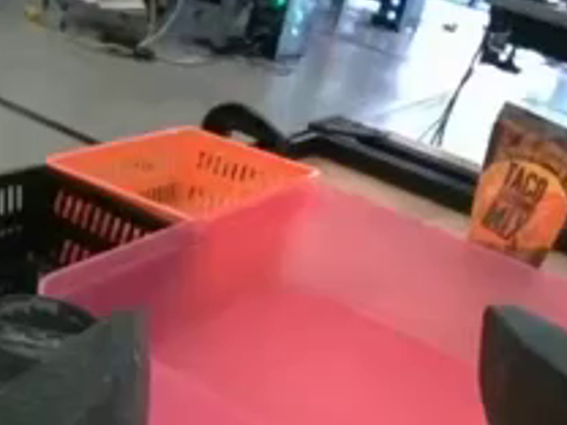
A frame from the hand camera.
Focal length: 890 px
Is point x=407, y=412 more remote from the camera than point x=151, y=9?
[A] Yes
[B] No
[B]
What distance is point x=333, y=53 from the camera at?
[A] 3.20 meters
[B] 8.49 meters
[C] 5.21 meters
[D] 1.97 meters
[C]
How far does the camera sit from point x=323, y=34?
[A] 5.43 meters
[B] 8.79 meters
[A]
